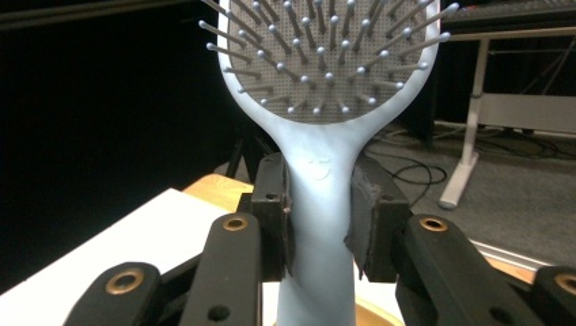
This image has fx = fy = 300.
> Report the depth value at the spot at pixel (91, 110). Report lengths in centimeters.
Approximately 97.1 centimeters
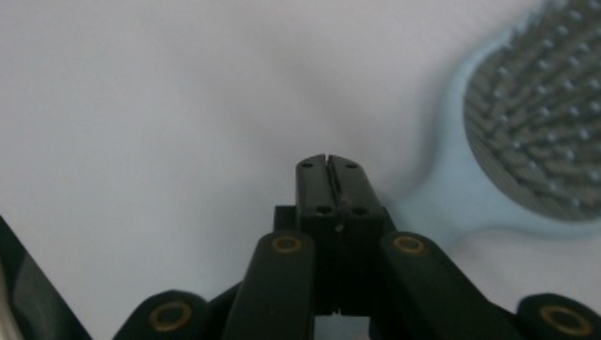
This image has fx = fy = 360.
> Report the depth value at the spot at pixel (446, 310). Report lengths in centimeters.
Approximately 5.5 centimeters
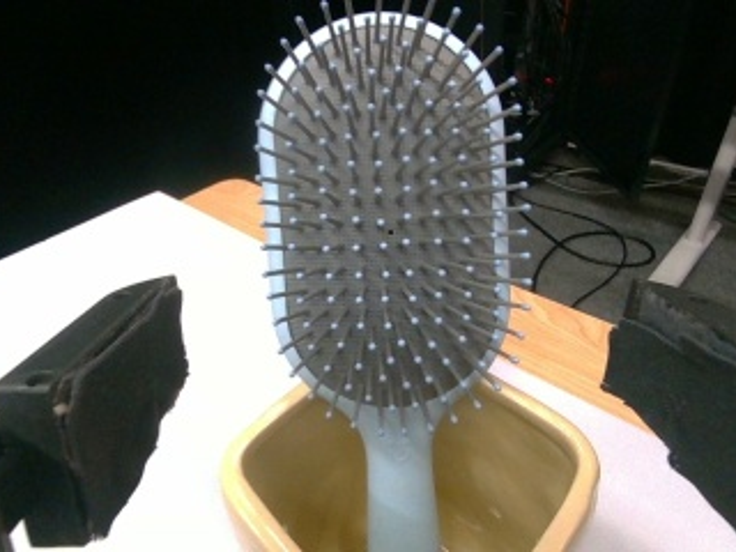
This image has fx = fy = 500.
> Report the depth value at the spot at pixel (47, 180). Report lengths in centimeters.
Approximately 94.4 centimeters
